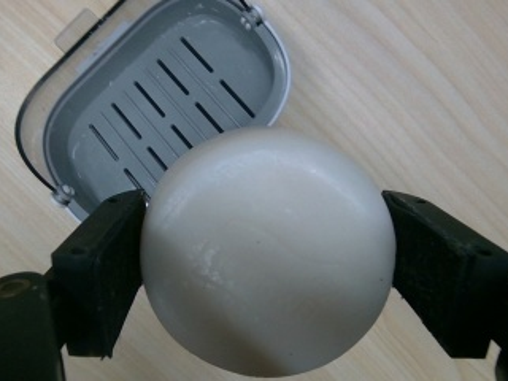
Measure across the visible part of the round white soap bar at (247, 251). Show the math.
True span ~ 6.1 cm
Opposite edges: (142, 251), (394, 251)
Apparent span = 394 - 142 = 252 px
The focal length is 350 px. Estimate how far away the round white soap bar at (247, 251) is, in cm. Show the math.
Depth = focal length * true span / apparent span = 350 * 6.1 / 252 = 8.5 cm
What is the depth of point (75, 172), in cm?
17.9
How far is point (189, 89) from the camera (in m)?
0.174
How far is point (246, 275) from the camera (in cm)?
8.0
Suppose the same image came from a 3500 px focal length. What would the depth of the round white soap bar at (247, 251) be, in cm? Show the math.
Depth = focal length * true span / apparent span = 3500 * 6.1 / 252 = 84.7 cm
